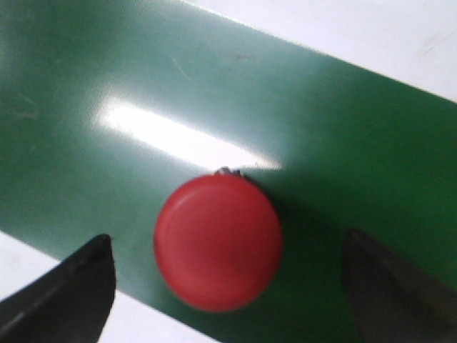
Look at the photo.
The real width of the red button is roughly 43 mm.
